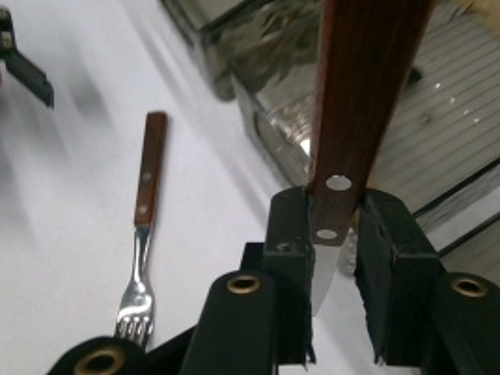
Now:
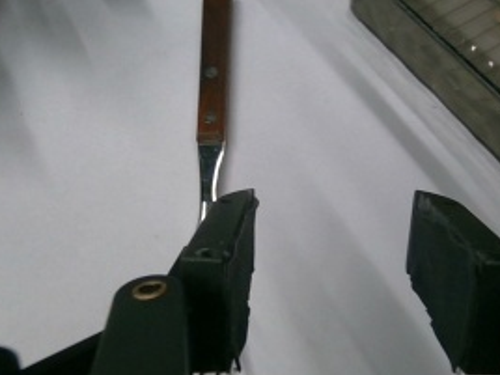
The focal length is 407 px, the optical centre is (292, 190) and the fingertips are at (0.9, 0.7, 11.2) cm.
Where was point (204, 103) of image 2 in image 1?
[140, 197]
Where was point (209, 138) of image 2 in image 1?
[143, 223]
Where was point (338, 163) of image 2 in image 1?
[224, 242]
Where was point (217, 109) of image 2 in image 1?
[148, 203]
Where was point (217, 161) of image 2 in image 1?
[147, 240]
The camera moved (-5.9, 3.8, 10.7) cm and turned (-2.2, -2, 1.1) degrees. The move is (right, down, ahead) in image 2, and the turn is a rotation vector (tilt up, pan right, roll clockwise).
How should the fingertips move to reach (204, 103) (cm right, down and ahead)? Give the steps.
In image 1: (140, 197)
Lens distortion: small
Without the rotation = (140, 197) rotated by (2.2, 2, -1.1) degrees = (156, 184)
Parallax in y = 184 - 103 = 81 px
Pixels from centre = 184 - 190 = -6 px
Depth = (focal length * move down - pixels from centre * move ahead) / parallax = (407 * 3.8 - (-6) * 10.7) / 81 = (1546.6 - (-64.2)) / 81 = 1610.8 / 81 = 19.9 cm
Right of the camera = (x - centre x) * depth / focal length = (204 - 292) * 19.9 / 407 = -4.3 cm
Down from the camera = (y - centre y) * depth / focal length = (103 - 190) * 19.9 / 407 = -4.3 cm
Offset = (right, down, depth) - fingertips = (-4.3, -4.3, 19.9) - (0.9, 0.7, 11.2) = (-5.2, -5.0, 8.7) cm
Between the fingers? no
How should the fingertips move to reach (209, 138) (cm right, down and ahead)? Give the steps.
In image 1: (143, 223)
Lens distortion: small
Without the rotation = (143, 223) rotated by (2.2, 2, -1.1) degrees = (160, 210)
Parallax in y = 210 - 138 = 72 px
Pixels from centre = 210 - 190 = 20 px
Depth = (focal length * move down - pixels from centre * move ahead) / parallax = (407 * 3.8 - 20 * 10.7) / 72 = (1546.6 - 214) / 72 = 1332.6 / 72 = 18.5 cm
Right of the camera = (x - centre x) * depth / focal length = (209 - 292) * 18.5 / 407 = -3.8 cm
Down from the camera = (y - centre y) * depth / focal length = (138 - 190) * 18.5 / 407 = -2.4 cm
Offset = (right, down, depth) - fingertips = (-3.8, -2.4, 18.5) - (0.9, 0.7, 11.2) = (-4.7, -3.1, 7.3) cm
Between the fingers? no
